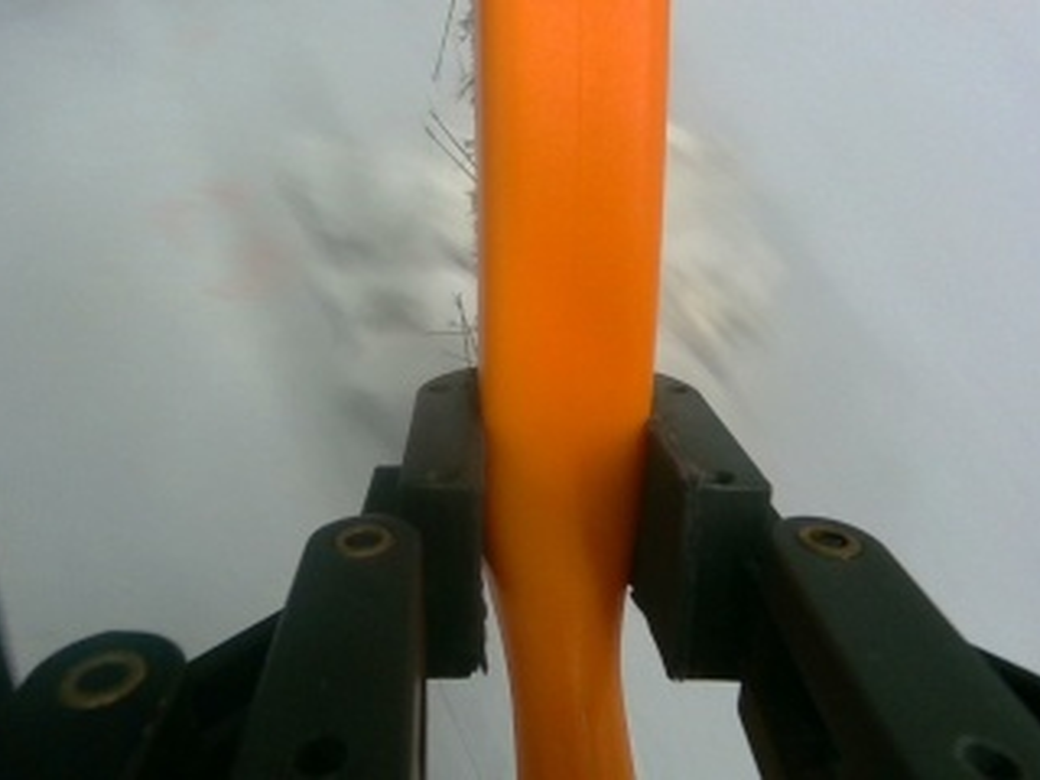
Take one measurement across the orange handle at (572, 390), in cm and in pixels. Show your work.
Physical size ≈ 2.1 cm
Edge pixels: (482, 390), (648, 390)
Size in pixels = 648 - 482 = 166 px
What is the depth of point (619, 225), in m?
0.08
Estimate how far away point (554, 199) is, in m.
0.08
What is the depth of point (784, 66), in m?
0.27
